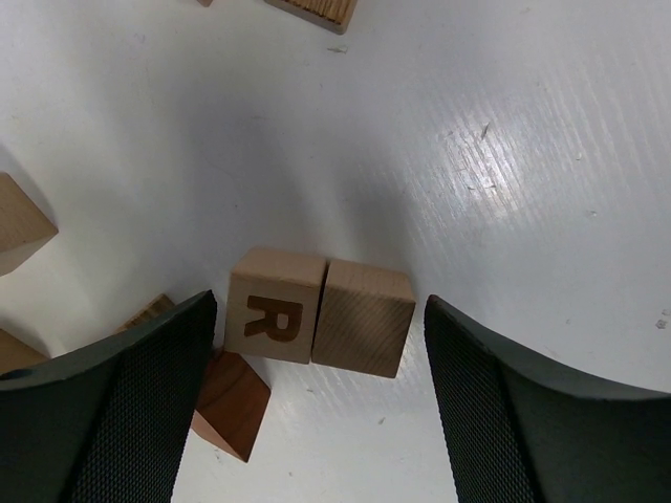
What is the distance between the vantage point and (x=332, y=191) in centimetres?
15.3

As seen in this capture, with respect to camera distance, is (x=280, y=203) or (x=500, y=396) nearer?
(x=500, y=396)

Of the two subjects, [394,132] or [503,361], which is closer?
[503,361]

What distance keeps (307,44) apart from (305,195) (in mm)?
52

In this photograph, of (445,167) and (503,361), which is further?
(445,167)

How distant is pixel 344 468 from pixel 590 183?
0.515 ft

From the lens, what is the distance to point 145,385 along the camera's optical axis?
96 millimetres

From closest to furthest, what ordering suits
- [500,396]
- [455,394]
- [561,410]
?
[561,410], [500,396], [455,394]

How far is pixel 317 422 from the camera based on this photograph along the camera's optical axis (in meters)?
0.180

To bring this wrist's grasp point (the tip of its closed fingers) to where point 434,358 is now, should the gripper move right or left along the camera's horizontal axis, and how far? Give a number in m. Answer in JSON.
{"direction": "right", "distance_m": 0.039}

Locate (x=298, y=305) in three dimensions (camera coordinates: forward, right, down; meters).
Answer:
(0.134, -0.012, 0.017)

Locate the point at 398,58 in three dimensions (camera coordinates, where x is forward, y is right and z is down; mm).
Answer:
(139, 22, -67)

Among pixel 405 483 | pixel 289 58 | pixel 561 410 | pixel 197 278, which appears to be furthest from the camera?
pixel 405 483

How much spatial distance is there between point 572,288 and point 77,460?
6.47 inches

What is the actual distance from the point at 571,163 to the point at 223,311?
144 millimetres

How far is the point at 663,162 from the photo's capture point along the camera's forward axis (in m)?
0.144

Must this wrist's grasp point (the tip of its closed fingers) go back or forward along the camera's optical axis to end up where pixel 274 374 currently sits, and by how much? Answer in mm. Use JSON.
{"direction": "forward", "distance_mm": 26}

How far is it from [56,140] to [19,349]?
0.299 ft

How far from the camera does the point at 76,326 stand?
0.174 meters

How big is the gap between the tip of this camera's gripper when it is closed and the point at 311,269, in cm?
1.3

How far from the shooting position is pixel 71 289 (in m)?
0.169

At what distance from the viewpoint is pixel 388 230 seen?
0.510 ft

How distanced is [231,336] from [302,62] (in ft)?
0.319

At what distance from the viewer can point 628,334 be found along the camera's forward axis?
16.2 cm

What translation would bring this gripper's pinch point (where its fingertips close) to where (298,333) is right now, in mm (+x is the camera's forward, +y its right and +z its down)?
(-13, -6, 9)

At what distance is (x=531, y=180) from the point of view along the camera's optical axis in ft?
0.485

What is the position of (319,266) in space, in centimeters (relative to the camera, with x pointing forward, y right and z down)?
(14.8, -0.5, 0.5)
